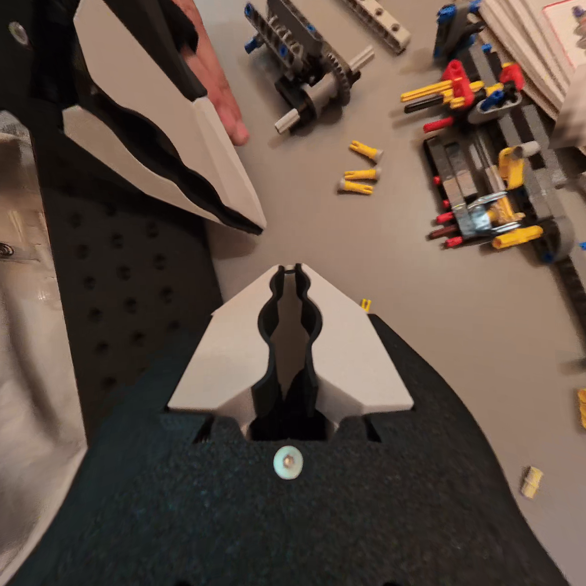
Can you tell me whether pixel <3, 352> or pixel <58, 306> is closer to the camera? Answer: pixel <3, 352>
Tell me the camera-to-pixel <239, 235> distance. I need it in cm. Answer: about 16.9 cm
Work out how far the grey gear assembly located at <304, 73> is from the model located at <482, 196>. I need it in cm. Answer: about 13.5 cm
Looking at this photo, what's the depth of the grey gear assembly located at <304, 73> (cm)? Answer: about 15.4 cm
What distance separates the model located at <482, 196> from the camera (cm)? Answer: about 15.3 cm
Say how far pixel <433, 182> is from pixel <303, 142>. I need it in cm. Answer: about 9.0 cm
